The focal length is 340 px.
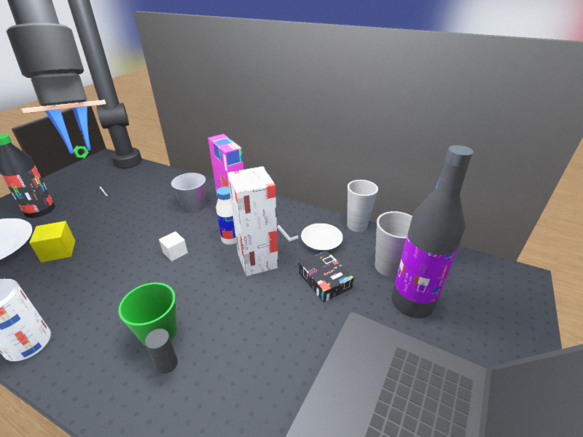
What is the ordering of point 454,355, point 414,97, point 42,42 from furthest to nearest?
1. point 414,97
2. point 454,355
3. point 42,42

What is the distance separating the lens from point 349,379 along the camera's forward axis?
500mm

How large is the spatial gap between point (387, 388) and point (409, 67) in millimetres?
726

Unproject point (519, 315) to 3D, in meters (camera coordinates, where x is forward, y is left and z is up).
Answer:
(0.606, -0.402, -0.170)

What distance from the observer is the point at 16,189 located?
2.588ft

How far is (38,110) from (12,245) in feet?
1.468

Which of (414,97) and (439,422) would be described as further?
(414,97)

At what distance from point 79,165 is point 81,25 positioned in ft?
1.300

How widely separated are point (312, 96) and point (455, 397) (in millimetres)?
814

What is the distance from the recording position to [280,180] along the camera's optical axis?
1.228 m

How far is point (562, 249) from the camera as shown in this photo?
2115 millimetres

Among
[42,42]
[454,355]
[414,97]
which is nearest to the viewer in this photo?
[42,42]

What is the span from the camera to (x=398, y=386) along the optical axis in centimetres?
49.1

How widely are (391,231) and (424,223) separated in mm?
188

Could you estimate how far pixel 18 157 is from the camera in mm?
767

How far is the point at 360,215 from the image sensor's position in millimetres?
757

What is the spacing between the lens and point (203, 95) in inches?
46.35

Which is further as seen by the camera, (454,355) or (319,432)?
(454,355)

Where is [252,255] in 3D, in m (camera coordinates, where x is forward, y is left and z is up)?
(0.654, 0.074, -0.070)

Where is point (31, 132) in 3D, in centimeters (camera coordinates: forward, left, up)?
(215.2, 162.3, 54.0)

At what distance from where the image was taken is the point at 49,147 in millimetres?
2270

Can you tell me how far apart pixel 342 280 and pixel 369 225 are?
223 millimetres

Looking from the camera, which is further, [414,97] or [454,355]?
[414,97]
